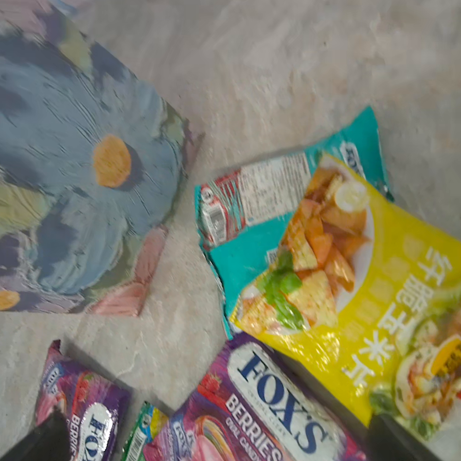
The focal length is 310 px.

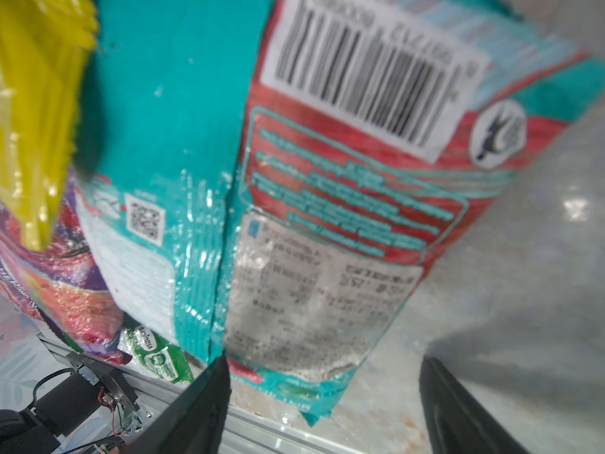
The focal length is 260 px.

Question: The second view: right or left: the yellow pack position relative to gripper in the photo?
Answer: left

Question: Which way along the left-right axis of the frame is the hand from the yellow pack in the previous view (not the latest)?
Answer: left

